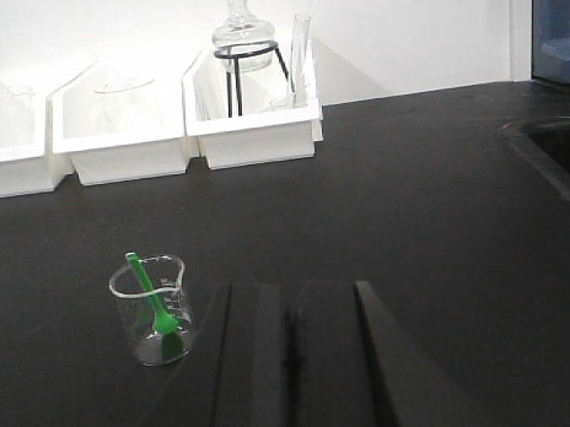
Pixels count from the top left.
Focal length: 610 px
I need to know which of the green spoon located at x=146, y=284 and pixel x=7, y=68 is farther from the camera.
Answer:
Pixel x=7, y=68.
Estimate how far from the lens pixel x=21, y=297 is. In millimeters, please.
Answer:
527 millimeters.
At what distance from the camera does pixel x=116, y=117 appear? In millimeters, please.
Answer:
745 millimeters.
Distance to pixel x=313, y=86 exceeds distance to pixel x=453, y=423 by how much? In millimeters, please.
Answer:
606 millimeters.
